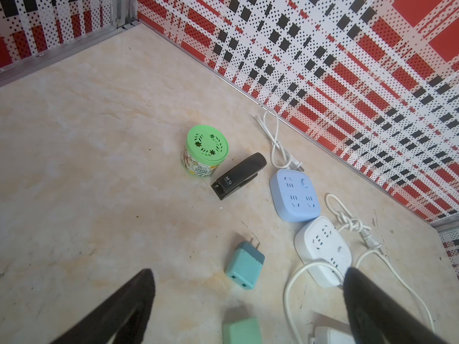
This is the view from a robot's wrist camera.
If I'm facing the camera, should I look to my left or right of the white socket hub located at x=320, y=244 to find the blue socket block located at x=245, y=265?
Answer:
Right
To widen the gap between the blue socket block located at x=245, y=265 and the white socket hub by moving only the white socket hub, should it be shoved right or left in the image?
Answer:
Right
